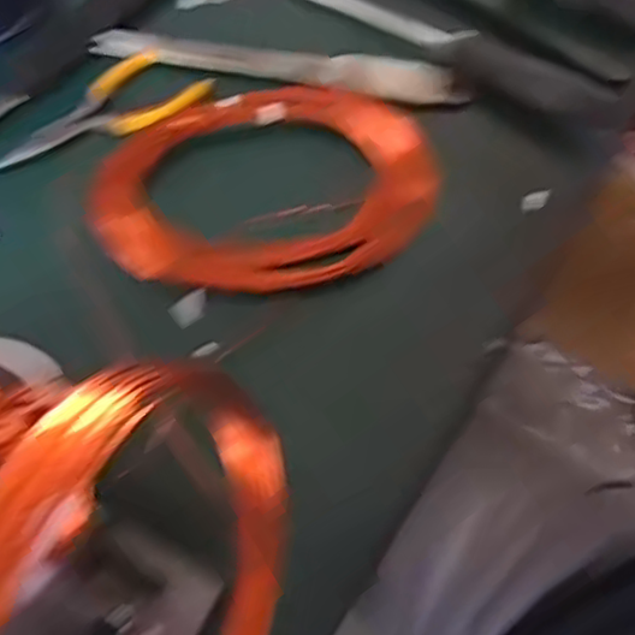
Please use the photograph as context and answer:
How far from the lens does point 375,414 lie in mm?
411

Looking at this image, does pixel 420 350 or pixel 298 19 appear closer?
pixel 420 350

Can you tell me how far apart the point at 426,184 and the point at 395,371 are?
0.102 metres

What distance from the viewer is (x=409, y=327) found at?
0.413 metres

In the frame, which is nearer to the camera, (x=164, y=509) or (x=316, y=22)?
(x=164, y=509)

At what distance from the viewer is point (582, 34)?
43.9 centimetres

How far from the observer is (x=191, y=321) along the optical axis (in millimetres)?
402

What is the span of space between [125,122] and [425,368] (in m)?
0.214

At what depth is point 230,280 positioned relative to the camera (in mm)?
406

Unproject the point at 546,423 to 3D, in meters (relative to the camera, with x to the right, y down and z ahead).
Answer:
(0.331, 0.153, 1.117)

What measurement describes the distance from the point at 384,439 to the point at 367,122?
0.171 metres

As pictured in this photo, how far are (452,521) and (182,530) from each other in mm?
251

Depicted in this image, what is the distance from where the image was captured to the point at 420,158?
1.366 ft

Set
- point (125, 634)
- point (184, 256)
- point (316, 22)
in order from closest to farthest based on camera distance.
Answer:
point (125, 634) → point (184, 256) → point (316, 22)

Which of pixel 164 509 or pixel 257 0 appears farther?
pixel 257 0

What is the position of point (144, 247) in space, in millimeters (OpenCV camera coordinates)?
(-88, -36, 402)

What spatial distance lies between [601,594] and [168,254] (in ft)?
1.068

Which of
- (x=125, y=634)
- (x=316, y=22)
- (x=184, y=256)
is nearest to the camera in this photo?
(x=125, y=634)

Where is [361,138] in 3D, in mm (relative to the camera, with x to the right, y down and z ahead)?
(24, -98, 419)

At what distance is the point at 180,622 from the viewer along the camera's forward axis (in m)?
0.331

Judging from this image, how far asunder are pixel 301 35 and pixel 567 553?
35.6cm

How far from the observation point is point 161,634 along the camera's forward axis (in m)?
0.328

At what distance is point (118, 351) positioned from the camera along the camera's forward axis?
38.6cm
